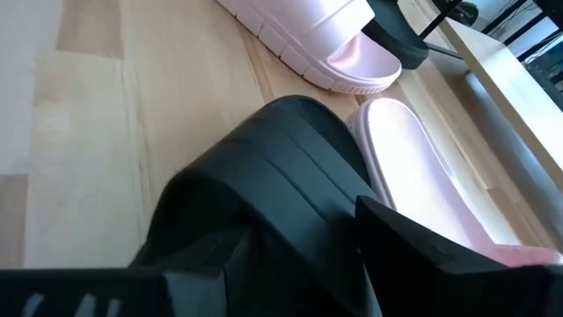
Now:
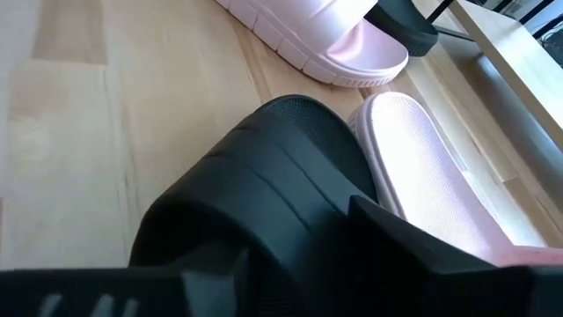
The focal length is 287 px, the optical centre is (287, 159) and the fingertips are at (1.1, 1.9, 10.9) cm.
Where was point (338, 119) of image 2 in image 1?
[337, 120]
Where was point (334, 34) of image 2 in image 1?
[334, 44]
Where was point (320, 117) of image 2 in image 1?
[322, 116]
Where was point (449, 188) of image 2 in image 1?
[439, 191]
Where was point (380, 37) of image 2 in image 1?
[375, 49]
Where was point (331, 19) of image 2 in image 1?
[331, 30]
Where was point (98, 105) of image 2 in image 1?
[115, 95]
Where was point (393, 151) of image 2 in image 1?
[388, 152]
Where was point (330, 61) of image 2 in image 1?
[329, 68]
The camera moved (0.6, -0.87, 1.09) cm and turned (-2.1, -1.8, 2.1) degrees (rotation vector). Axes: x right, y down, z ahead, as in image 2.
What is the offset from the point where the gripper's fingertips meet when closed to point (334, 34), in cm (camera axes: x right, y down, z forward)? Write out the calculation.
Same point in image 1: (334, 44)
Lens distortion: small
Without the rotation = (334, 44) rotated by (2.1, 1.8, -2.1) degrees = (340, 29)
Parallax in x = 340 - 334 = 6 px, too small to triangulate
Depth ≈ 19.4 cm
Right of the camera = (x - centre x) × depth / focal length = (334 - 287) × 19.4 / 287 = 3.2 cm
Down from the camera = (y - centre y) × depth / focal length = (34 - 159) × 19.4 / 287 = -8.4 cm
Offset = (right, down, depth) - fingertips = (3.2, -8.4, 19.4) - (1.1, 1.9, 10.9) = (2.1, -10.3, 8.5) cm
Would closing now pinch that exact spot? no
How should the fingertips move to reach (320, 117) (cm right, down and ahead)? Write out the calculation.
Same point in image 1: (322, 116)
Lens distortion: small
Without the rotation = (322, 116) rotated by (2.1, 1.8, -2.1) degrees = (330, 104)
Parallax in y = 104 - 117 = -13 px
Pixels from centre = 104 - 159 = -55 px
Depth = (focal length × move down - pixels from centre × move ahead) / parallax = (287 × (-0.87) - (-55) × 1.09) / (-13) = (-249.69 - (-59.95)) / (-13) = -189.74 / (-13) = 14.6 cm
Right of the camera = (x - centre x) × depth / focal length = (320 - 287) × 14.6 / 287 = 1.7 cm
Down from the camera = (y - centre y) × depth / focal length = (117 - 159) × 14.6 / 287 = -2.1 cm
Offset = (right, down, depth) - fingertips = (1.7, -2.1, 14.6) - (1.1, 1.9, 10.9) = (0.6, -4.0, 3.7) cm
Would closing now pinch that exact spot? no
